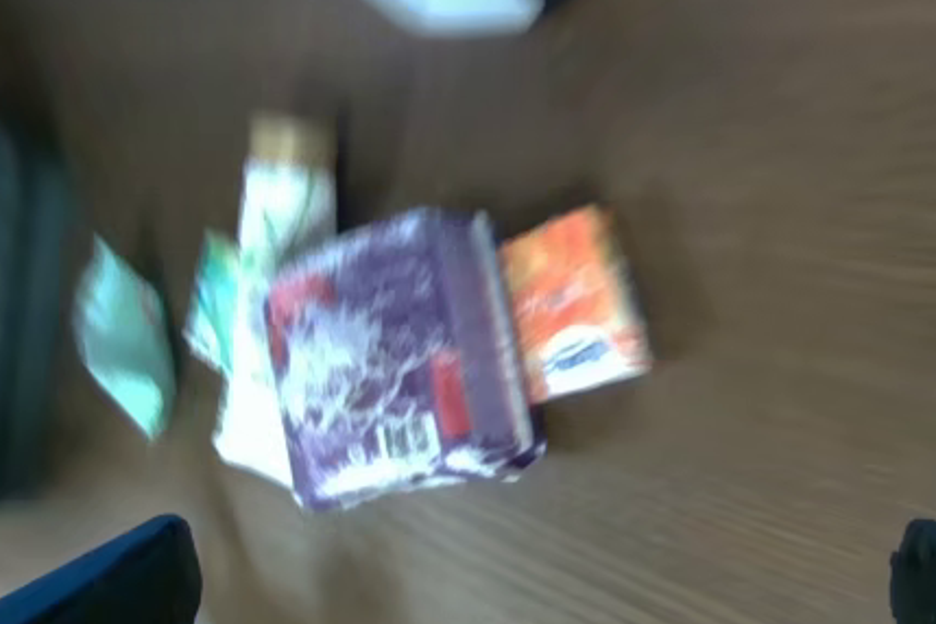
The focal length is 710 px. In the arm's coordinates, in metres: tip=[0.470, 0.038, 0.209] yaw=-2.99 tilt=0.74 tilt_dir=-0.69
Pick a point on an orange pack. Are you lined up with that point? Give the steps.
Orange pack: pixel (583, 343)
Spot straight below the gripper: (829, 433)
Offset right in the image ≈ -0.095 m
Offset up in the image ≈ 0.036 m
Image right, in the arm's axes = (cos(yaw), sin(yaw)) = (cos(-2.99), sin(-2.99)) = (-0.989, -0.151)
Image up, in the arm's axes = (-sin(yaw), cos(yaw)) = (0.151, -0.989)
Move = offset right × image right + offset up × image up = -0.095 × (-0.989, -0.151) + 0.036 × (0.151, -0.989) = (0.099, -0.021) m
New position = tip + move = (0.470, 0.038) + (0.099, -0.021) = (0.569, 0.017) m
Distance to move = √(0.099² + (-0.021)²) = 0.101 m
Lined up (within 0.02 m)? 0.101 ≥ 0.02, so no
